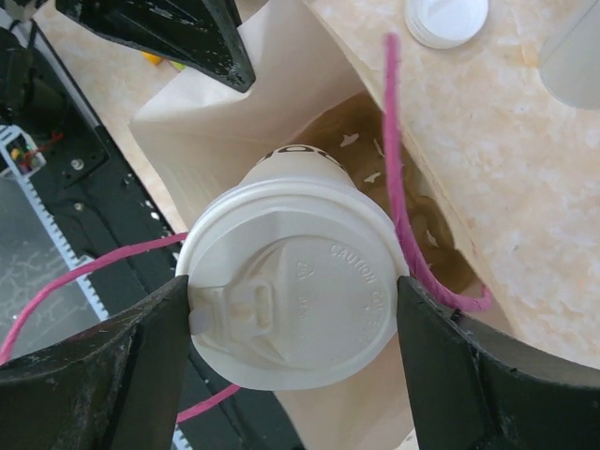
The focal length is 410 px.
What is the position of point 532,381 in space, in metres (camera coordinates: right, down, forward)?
(0.035, 0.024, 0.060)

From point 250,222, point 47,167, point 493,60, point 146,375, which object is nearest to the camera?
point 146,375

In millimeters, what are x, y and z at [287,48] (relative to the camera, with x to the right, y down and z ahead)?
(-6, -90, 207)

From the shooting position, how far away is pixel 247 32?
0.19m

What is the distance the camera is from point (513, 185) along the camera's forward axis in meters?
0.45

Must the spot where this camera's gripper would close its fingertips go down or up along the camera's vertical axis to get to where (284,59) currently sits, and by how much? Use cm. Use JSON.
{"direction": "up", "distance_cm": 10.8}

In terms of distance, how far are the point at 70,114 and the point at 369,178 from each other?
1.280 ft

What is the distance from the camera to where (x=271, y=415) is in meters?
0.45

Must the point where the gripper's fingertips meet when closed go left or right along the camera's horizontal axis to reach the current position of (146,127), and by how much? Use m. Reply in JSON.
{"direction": "left", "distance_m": 0.076}

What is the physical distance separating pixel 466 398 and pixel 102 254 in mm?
495

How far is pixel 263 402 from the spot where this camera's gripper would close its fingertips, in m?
0.35

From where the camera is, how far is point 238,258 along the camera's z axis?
133 millimetres

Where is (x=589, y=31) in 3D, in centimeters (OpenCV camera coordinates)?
(26.5, -17.7, 36.3)

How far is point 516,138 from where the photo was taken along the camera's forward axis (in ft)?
1.48

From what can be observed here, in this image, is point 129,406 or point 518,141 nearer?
point 129,406

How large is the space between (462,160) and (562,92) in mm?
130

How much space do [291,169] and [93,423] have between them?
4.00 inches

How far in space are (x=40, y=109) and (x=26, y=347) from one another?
0.29m

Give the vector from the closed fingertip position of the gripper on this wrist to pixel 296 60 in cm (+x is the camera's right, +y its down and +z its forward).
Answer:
(-0.1, -11.1, 7.2)

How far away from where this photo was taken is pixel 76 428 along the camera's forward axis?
2.66 inches

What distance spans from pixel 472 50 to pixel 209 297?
46.8 centimetres

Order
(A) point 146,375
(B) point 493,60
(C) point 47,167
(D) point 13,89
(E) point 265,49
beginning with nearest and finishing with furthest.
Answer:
(A) point 146,375 → (E) point 265,49 → (D) point 13,89 → (B) point 493,60 → (C) point 47,167

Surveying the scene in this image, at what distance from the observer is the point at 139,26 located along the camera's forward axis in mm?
181

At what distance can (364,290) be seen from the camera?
139 mm

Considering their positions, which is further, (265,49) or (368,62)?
(368,62)

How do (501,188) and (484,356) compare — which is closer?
(484,356)

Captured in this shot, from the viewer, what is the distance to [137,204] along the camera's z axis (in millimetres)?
503
